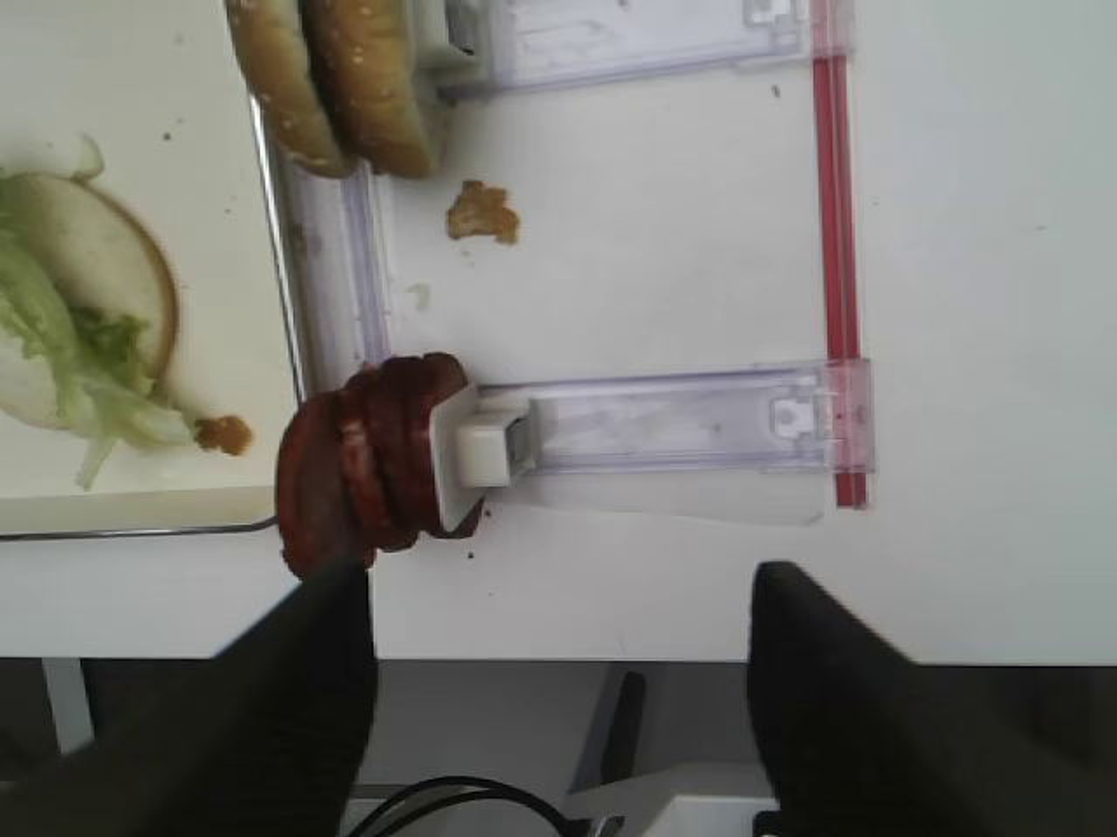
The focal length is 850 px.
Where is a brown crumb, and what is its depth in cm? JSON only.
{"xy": [479, 213], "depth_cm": 29.7}
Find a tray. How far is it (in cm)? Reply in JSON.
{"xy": [133, 74], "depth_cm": 30.9}
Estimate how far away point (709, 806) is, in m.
0.304
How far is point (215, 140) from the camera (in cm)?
30.8
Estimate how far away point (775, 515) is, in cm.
29.8
